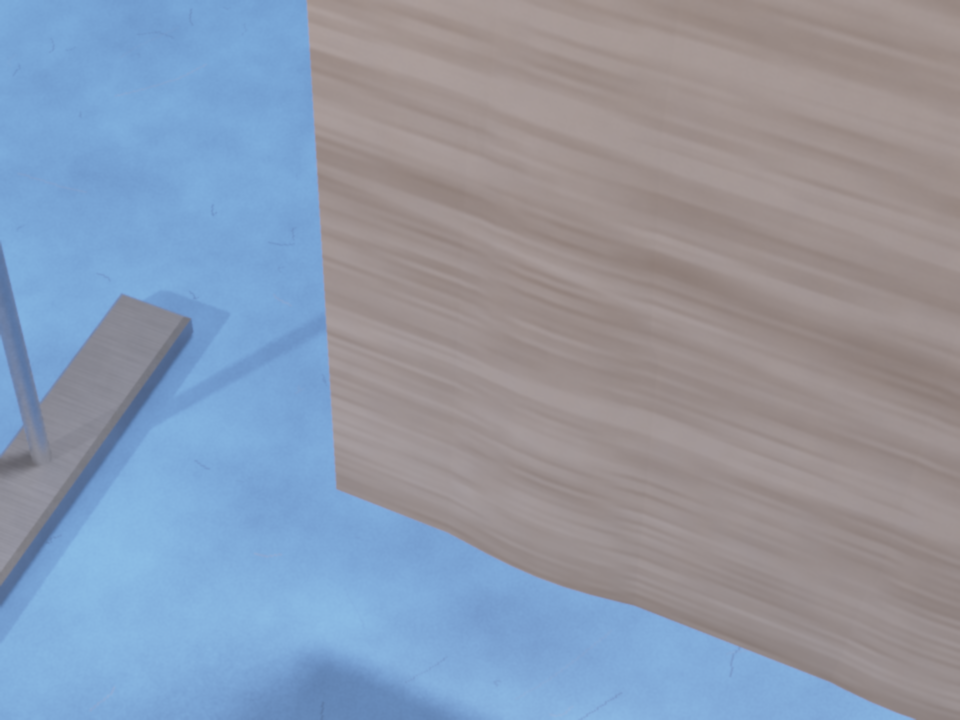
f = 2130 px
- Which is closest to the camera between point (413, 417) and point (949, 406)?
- Point (949, 406).
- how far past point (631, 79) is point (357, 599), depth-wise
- Roughly 24.2 centimetres.
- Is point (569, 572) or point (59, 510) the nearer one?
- Point (569, 572).
